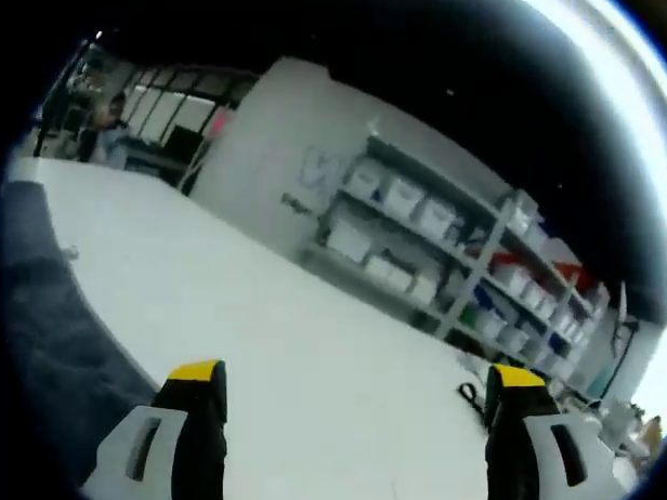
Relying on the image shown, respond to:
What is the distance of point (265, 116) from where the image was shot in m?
2.387

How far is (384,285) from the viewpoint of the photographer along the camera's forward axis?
78.64 inches

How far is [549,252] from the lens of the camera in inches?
91.50

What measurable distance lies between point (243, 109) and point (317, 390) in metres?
3.083

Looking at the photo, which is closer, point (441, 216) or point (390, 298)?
point (441, 216)

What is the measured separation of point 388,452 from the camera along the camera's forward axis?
197mm

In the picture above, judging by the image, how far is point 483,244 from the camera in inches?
92.92

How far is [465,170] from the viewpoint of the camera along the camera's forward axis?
2.351m

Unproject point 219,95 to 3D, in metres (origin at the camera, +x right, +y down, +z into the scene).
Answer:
(-2.036, -2.694, 2.961)

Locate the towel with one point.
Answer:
(50, 340)

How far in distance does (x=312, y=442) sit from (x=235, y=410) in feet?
0.294

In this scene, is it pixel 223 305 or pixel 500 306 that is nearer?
pixel 223 305

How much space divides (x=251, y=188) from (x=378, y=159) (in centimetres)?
148.2

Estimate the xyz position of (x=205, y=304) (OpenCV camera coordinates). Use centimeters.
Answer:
(-21.5, 8.7, 33.2)

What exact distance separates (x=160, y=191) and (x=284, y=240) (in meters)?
1.831

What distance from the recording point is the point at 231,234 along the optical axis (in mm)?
773

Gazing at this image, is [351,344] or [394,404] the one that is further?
[351,344]

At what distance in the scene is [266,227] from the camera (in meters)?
2.563
